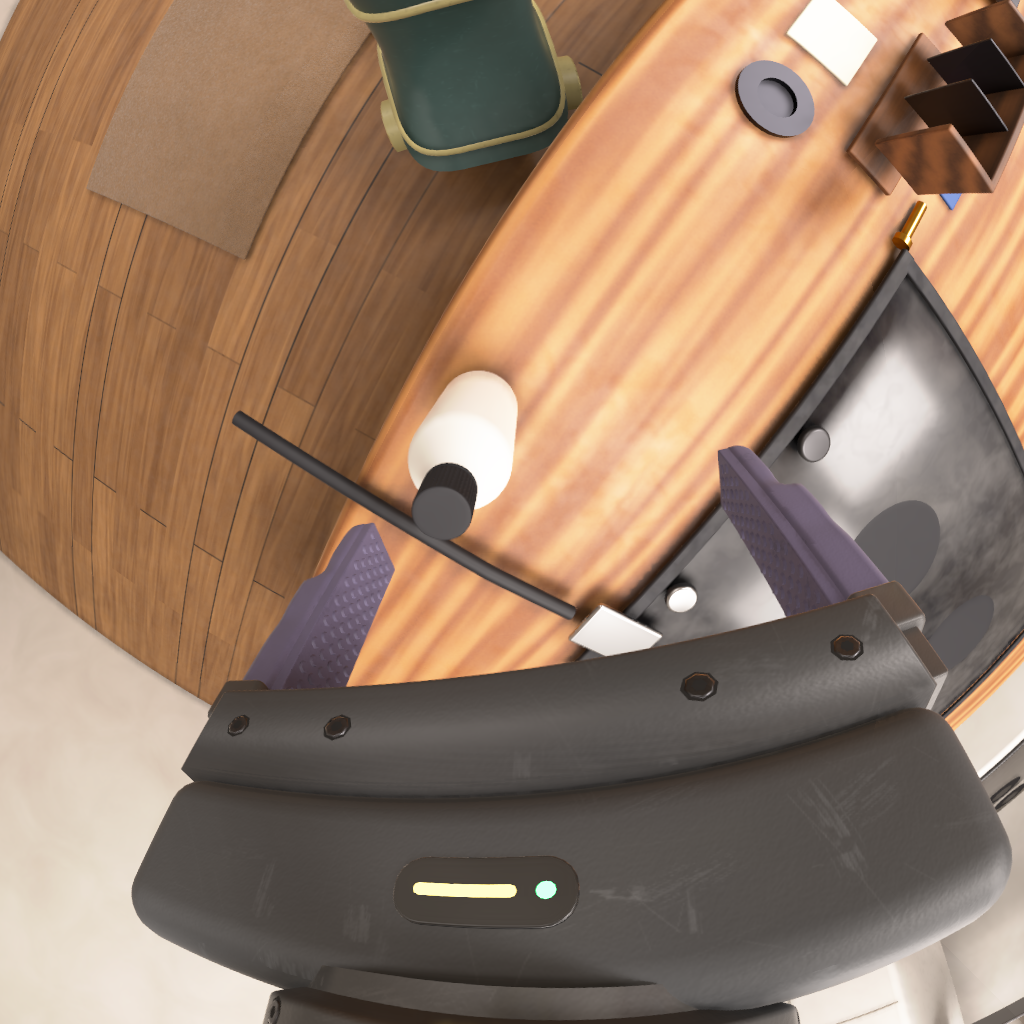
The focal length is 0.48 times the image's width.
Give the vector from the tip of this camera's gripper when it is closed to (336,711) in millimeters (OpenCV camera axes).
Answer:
(-37, 30, -86)

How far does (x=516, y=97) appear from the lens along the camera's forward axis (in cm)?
69.6

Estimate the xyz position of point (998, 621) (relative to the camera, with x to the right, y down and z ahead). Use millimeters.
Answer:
(836, 188, 530)

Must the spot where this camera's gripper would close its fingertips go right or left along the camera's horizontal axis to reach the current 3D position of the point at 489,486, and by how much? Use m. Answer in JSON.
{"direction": "left", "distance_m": 0.024}

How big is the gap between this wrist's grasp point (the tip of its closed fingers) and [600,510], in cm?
32.7

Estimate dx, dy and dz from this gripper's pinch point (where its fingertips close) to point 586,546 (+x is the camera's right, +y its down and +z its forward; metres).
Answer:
(0.065, 0.034, 0.338)

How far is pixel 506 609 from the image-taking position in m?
0.53

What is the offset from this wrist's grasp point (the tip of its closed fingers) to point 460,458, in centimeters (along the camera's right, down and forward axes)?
(-4.0, -3.1, 12.4)

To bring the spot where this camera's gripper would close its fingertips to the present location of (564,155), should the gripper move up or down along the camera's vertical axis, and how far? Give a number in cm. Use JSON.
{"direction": "up", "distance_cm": 28.7}

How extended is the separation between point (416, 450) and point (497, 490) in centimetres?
5.6

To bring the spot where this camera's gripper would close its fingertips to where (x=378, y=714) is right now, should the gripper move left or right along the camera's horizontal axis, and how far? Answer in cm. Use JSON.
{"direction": "left", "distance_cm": 3.0}

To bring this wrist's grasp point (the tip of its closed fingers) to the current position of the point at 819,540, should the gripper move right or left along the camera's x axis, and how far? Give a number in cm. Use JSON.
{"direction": "right", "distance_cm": 5.3}

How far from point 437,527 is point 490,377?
18.2 centimetres

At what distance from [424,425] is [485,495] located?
58 millimetres

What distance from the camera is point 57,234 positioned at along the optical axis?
100.8 cm

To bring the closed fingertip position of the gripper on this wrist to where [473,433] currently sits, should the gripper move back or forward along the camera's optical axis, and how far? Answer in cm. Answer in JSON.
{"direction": "forward", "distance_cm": 13.5}

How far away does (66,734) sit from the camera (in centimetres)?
142.4

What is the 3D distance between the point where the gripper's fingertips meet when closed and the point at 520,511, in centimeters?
32.2

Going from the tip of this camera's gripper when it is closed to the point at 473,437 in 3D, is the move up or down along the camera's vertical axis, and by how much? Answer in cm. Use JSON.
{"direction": "up", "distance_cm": 4.4}

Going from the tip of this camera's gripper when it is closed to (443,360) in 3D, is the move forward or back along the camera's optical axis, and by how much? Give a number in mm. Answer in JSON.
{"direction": "forward", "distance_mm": 255}
